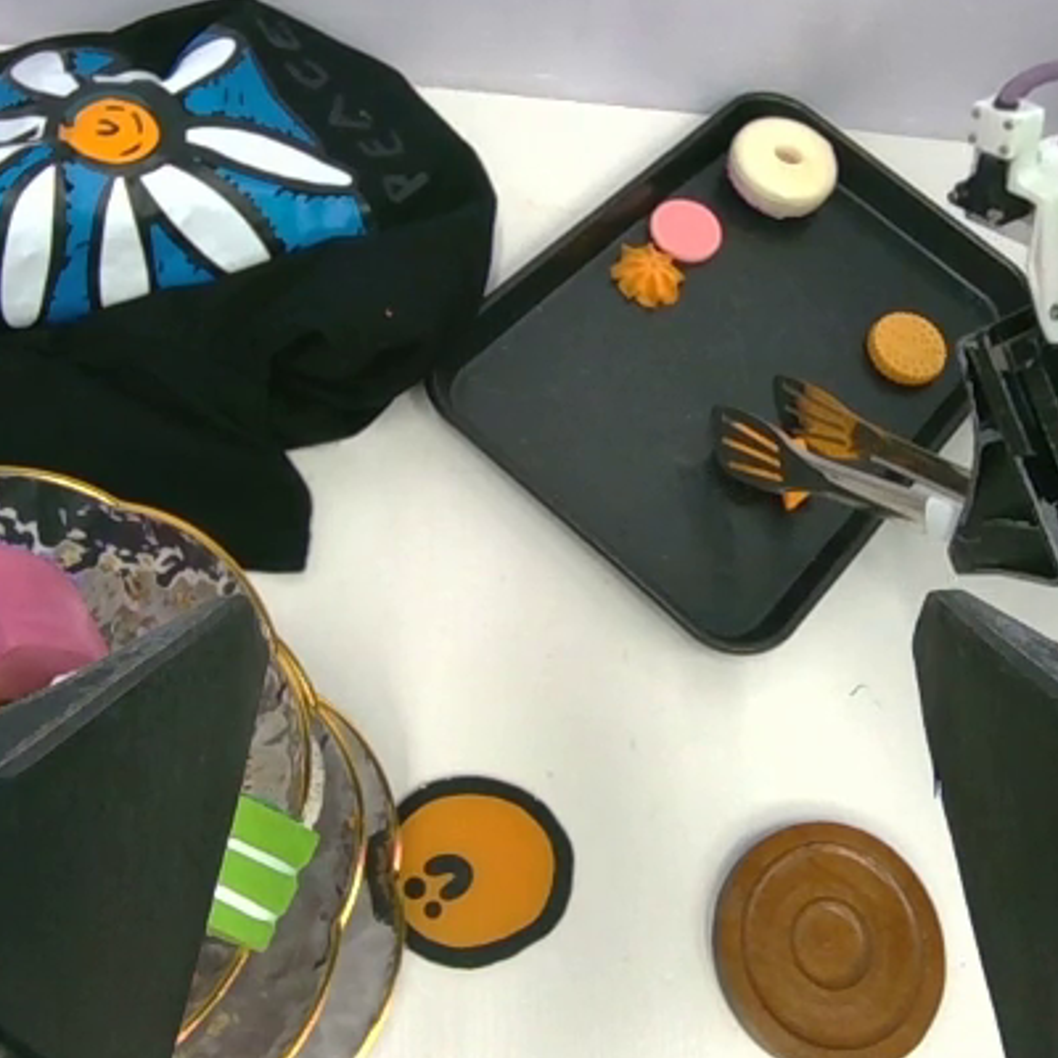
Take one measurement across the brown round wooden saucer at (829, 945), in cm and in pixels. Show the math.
Real size ~ 11.1 cm
Edge pixels: (712, 948), (945, 948)
Apparent size = 945 - 712 = 233 px
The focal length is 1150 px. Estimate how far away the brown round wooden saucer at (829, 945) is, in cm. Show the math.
Depth = focal length * real size / apparent size = 1150 * 11.1 / 233 = 54.8 cm
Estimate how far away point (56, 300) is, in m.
0.541
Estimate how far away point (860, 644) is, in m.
0.601
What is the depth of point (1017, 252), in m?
0.753
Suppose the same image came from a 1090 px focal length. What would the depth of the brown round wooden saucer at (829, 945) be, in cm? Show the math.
Depth = focal length * real size / apparent size = 1090 * 11.1 / 233 = 51.9 cm
